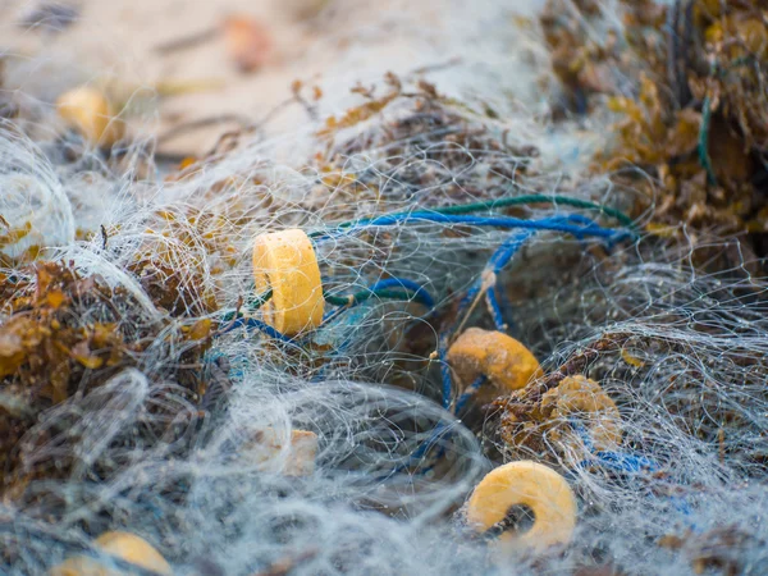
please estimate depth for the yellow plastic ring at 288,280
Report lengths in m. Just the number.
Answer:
0.645
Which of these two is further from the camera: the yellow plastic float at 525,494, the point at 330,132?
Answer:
point at 330,132
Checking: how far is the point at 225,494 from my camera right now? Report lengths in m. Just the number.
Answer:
0.602
